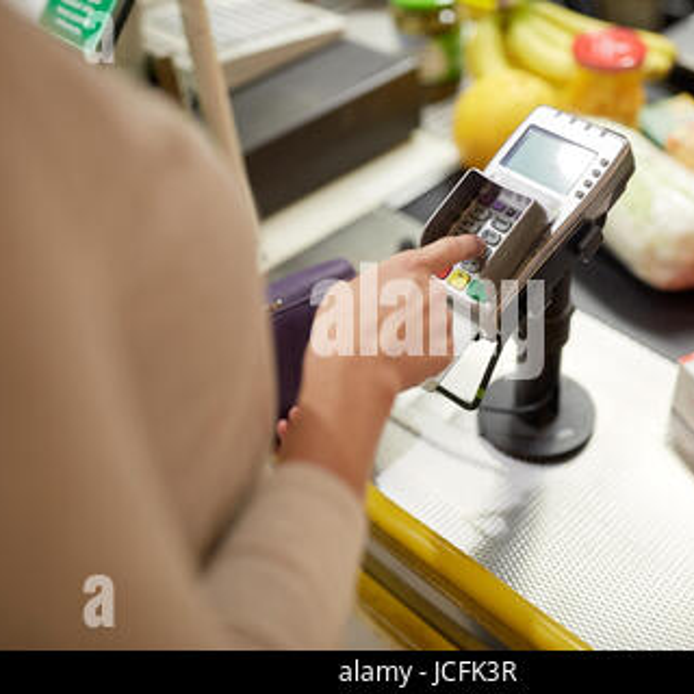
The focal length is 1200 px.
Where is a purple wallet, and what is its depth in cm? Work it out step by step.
Position in the image: (298, 319)
Edges: (278, 415), (315, 265)
Size in the image = √((315 - 278)² + (415 - 265)²) = 154 px
Actual size ≈ 11.7 cm
Distance = focal length × actual size / size in the image = 1200 × 11.7 / 154 = 91.2 cm
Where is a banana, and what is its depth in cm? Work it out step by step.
Position in the image: (538, 50)
Edges: (510, 24), (571, 79)
Size in the image = √((571 - 510)² + (79 - 24)²) = 82 px
Actual size ≈ 8.3 cm
Distance = focal length × actual size / size in the image = 1200 × 8.3 / 82 = 121.5 cm
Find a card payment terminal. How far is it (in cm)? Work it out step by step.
Position in the image: (528, 207)
Edges: (450, 298), (599, 126)
Size in the image = √((599 - 450)² + (298 - 126)²) = 228 px
Actual size ≈ 14.9 cm
Distance = focal length × actual size / size in the image = 1200 × 14.9 / 228 = 78.4 cm
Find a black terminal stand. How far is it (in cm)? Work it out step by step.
Position in the image: (549, 393)
Edges: (528, 460), (586, 222)
Size in the image = √((586 - 528)² + (460 - 222)²) = 245 px
Actual size ≈ 19.0 cm
Distance = focal length × actual size / size in the image = 1200 × 19.0 / 245 = 93.1 cm
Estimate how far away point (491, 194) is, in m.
0.793
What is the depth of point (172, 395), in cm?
54.2
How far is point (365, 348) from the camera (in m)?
0.663
